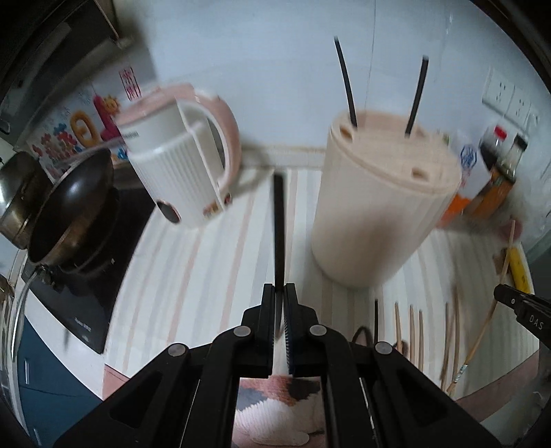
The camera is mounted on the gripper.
Give an estimate of the distance between the cream ribbed holder at (x=379, y=207) and the kettle at (x=179, y=165). In inches, please. A rough figure will do. Number only.

10

What's the distance from my viewpoint to the black chopstick at (x=278, y=227), in inches? A rough figure will do. Number only.

5

From where this photo was taken, how far away is the spot at (x=367, y=161), in inches? A rough figure will do. Number only.

6

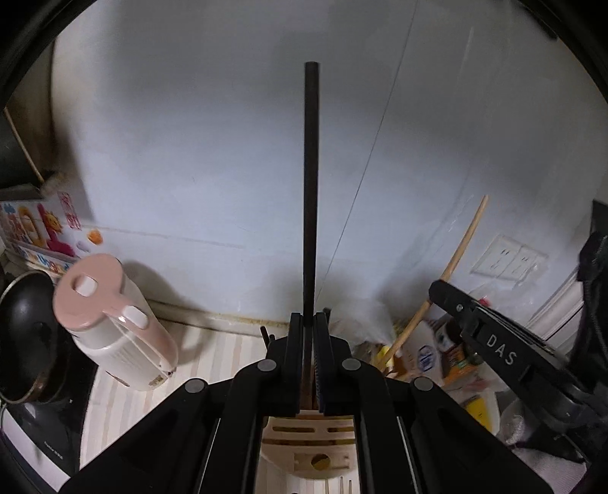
Give an estimate of the distance between the pink-lidded kettle at (x=114, y=323) and the pale tiled wall at (x=190, y=160). In inches, please. A rough figure will do. Number only.

8

What's the distance from my viewpoint to the striped desk at (x=213, y=357), in inches? A rough figure will do. Number only.

15

From where this photo was taken, how far away is the pale tiled wall at (x=190, y=160), in inches? A rough figure will do. Number only.

8

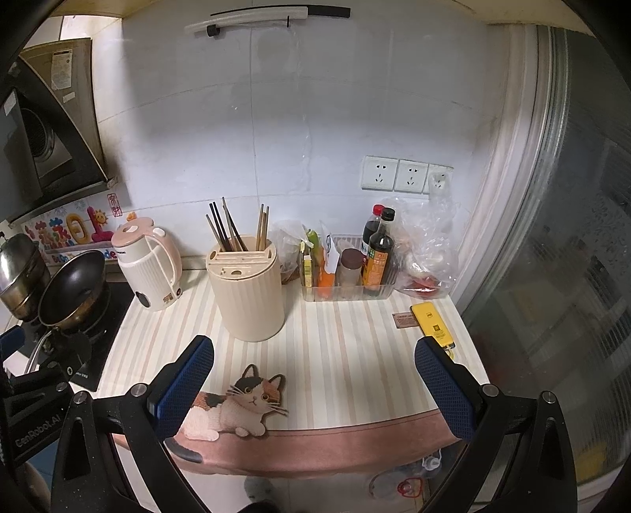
Give an estimate of the distance between the spot at (x=294, y=468) and the plastic bag at (x=428, y=253). In inches, please. A rough figure will do. Number only.

21

What's the distance from my viewpoint to the plastic bag at (x=428, y=253), in inches? A rough figure will do. Number only.

21

From where this photo was taken, how far away is the spot at (x=294, y=468), in inches? A rough figure will do. Number only.

12

